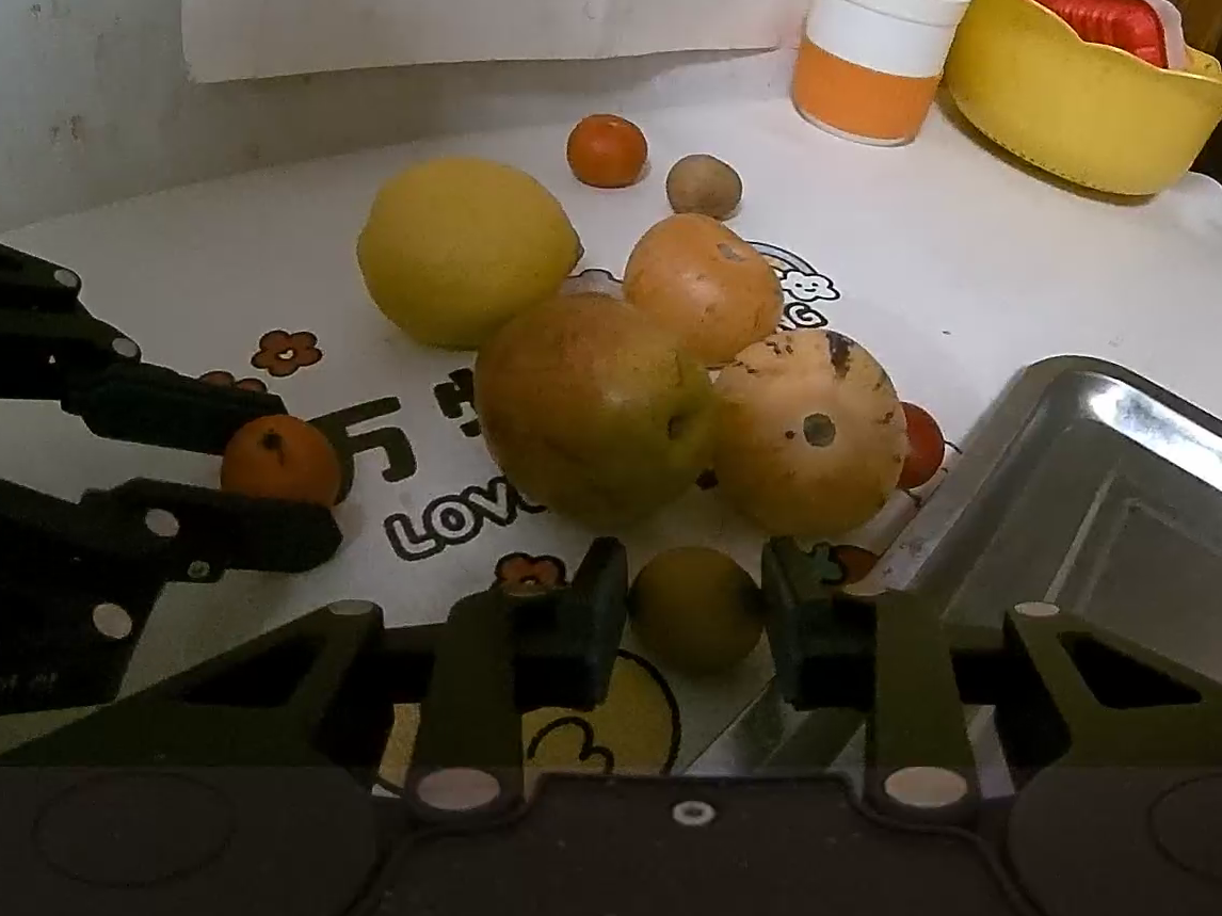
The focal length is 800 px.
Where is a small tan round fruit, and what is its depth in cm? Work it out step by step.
Location: (693, 601)
Edges: (651, 560), (742, 658)
Size in pixels = √((742 - 651)² + (658 - 560)²) = 134 px
Actual size ≈ 2.8 cm
Distance = focal length · actual size / size in pixels = 800 · 2.8 / 134 = 16.7 cm
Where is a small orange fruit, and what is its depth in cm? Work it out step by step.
Location: (605, 149)
Edges: (566, 151), (646, 151)
Size in pixels = 646 - 566 = 80 px
Actual size ≈ 3.3 cm
Distance = focal length · actual size / size in pixels = 800 · 3.3 / 80 = 33.0 cm
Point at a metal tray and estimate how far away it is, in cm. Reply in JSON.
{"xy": [1096, 496], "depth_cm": 23.1}
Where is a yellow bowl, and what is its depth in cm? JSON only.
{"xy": [1084, 111], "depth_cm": 37.3}
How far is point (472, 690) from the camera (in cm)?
7.0
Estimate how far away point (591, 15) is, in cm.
32.8
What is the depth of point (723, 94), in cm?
41.5
